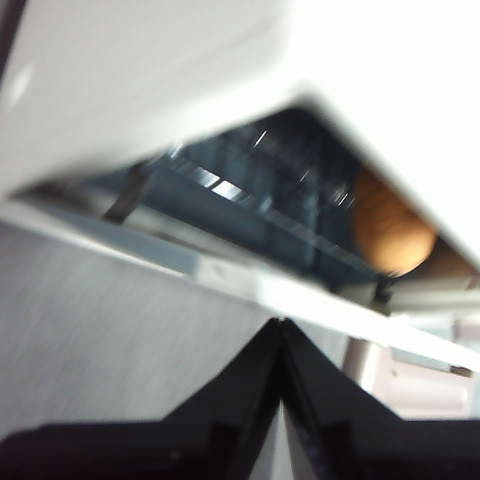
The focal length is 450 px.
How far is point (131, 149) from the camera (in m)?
0.149
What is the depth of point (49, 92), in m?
0.171
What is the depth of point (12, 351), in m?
0.239
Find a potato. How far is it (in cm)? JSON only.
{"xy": [388, 225], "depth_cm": 29.1}
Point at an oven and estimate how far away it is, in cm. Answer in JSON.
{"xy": [131, 91], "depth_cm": 13.2}
